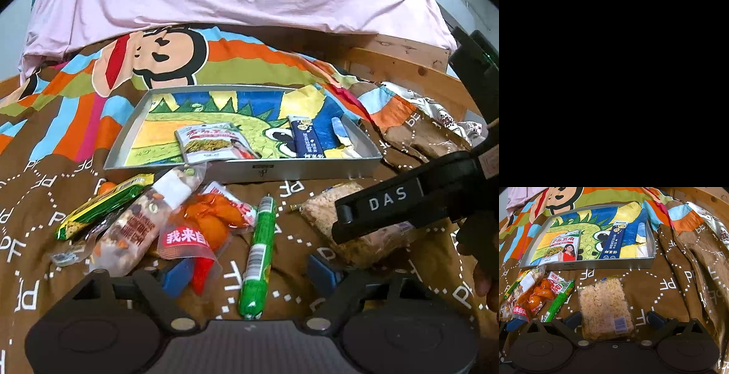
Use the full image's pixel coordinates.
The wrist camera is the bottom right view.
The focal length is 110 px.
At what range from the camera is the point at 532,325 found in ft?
0.216

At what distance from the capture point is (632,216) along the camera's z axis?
0.288 m

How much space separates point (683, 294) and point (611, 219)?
304 millimetres

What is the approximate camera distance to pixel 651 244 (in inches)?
8.05

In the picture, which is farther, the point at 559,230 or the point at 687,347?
the point at 559,230

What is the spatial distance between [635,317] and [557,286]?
0.162 m

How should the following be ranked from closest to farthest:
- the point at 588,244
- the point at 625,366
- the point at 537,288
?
the point at 625,366 → the point at 537,288 → the point at 588,244

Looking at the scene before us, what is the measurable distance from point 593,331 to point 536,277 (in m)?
0.174

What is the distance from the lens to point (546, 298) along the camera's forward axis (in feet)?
0.587

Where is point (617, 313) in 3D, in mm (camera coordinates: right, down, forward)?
(2, 37, 138)

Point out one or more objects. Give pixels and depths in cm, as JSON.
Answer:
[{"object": "rice-crisp bar", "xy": [605, 306], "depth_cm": 14.4}, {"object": "dark blue sachet", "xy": [614, 241], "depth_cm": 23.9}, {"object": "brown blanket", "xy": [668, 279], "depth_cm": 18.0}, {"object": "tofu snack packet", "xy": [564, 246], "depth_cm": 22.9}, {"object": "grey tray", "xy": [599, 265], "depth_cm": 20.4}]

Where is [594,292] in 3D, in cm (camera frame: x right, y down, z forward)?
(-3.3, 0.9, 16.0)

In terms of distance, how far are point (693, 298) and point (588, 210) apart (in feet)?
1.333

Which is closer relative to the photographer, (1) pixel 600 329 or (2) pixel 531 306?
(1) pixel 600 329

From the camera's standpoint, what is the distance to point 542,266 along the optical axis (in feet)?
0.639

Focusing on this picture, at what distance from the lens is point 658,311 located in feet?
0.473

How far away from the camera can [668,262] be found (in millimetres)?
203

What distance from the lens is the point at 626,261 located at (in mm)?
190
